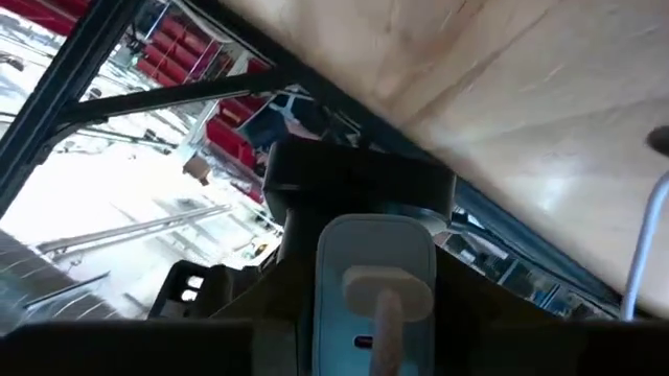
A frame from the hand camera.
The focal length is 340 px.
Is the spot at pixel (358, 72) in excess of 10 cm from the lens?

Yes

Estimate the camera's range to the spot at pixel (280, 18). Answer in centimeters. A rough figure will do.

Somewhere near 28 cm.

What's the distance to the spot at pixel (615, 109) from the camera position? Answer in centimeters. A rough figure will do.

Close to 12 cm.

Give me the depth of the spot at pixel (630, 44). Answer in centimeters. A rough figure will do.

Maybe 9 cm.

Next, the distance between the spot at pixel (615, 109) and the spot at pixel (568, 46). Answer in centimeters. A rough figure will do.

I'd say 3 cm.

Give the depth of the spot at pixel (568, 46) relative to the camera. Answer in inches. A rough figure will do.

That's 4 in.

